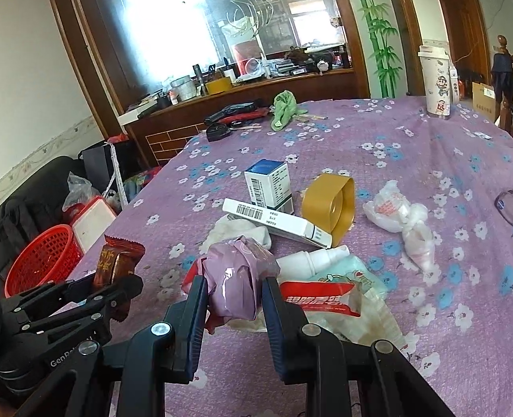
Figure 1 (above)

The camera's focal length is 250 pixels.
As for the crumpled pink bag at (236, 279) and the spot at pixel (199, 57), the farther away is the spot at pixel (199, 57).
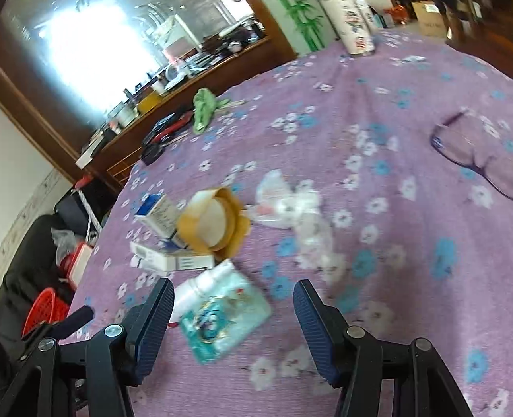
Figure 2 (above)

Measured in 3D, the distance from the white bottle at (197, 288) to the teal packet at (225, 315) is 4 cm.
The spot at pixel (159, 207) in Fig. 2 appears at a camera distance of 25 cm.
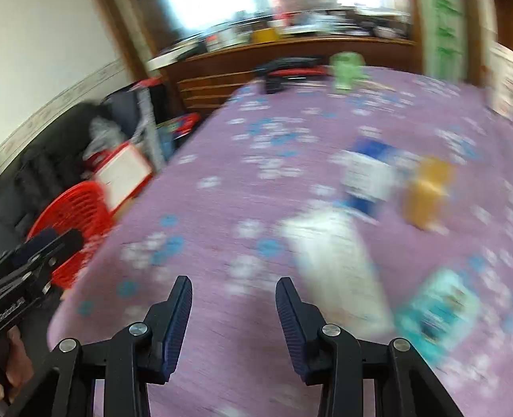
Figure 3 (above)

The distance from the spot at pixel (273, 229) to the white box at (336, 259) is 8 cm.
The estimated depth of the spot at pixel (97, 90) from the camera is 120 cm.
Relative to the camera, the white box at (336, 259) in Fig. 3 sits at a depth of 22 cm.
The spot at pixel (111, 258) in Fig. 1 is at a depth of 18 cm.
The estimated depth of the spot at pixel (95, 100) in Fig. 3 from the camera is 121 cm.
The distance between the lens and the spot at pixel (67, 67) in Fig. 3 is 96 cm.
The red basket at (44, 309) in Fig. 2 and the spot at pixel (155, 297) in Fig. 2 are 63 cm apart.
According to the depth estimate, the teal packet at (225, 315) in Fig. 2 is 19 cm from the camera.
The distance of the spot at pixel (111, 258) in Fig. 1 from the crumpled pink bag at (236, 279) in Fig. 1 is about 13 cm.
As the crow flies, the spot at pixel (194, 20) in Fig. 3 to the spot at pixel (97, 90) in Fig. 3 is 77 cm.
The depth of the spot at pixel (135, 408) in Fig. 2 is 17 cm.
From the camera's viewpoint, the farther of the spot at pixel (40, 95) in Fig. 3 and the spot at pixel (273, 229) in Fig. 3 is the spot at pixel (40, 95) in Fig. 3.
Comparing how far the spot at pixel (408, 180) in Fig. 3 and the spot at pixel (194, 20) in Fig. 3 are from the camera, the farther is the spot at pixel (194, 20) in Fig. 3.
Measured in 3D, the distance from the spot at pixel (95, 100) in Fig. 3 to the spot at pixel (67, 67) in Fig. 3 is 32 cm.
